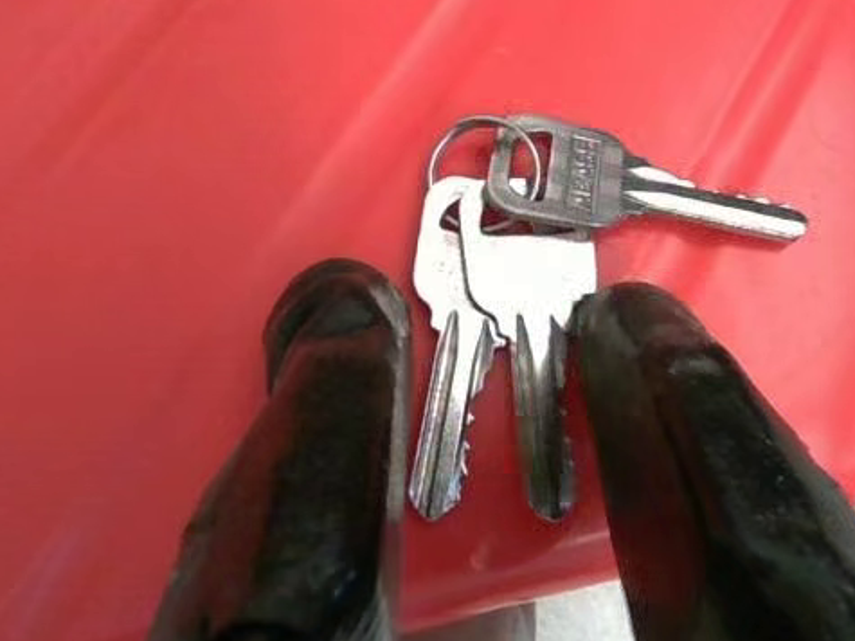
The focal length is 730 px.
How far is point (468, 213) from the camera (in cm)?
10.9
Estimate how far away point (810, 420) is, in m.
0.103
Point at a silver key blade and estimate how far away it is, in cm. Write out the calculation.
Pixel: (468, 339)
Edges: (453, 507), (461, 179)
Span in the image = √((461 - 453)² + (507 - 179)²) = 328 px
True span ≈ 4.7 cm
Depth = focal length · true span / span in the image = 730 · 4.7 / 328 = 10.5 cm
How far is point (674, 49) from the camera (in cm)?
12.4
